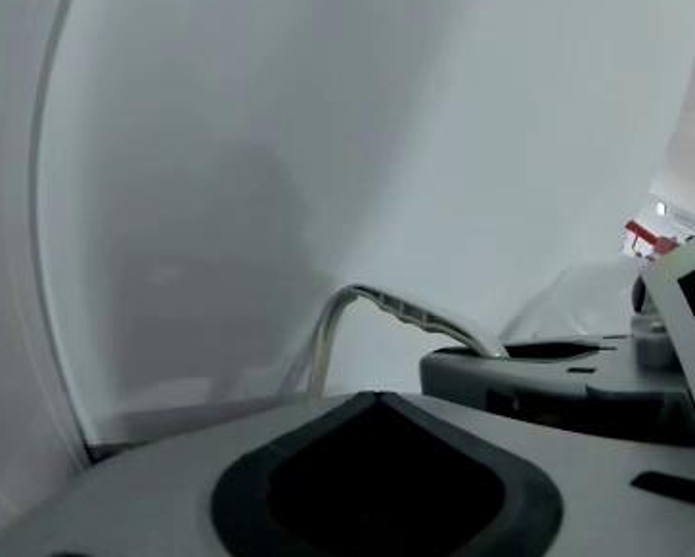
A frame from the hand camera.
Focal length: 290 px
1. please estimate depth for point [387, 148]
18.7cm.
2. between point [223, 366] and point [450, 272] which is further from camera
Point [450, 272].
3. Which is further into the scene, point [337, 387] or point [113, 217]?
Point [337, 387].
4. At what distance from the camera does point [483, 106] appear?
19.8cm.
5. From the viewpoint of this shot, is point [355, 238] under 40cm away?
Yes.
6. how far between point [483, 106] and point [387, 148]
9.9cm.
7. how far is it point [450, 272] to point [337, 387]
18.8cm.
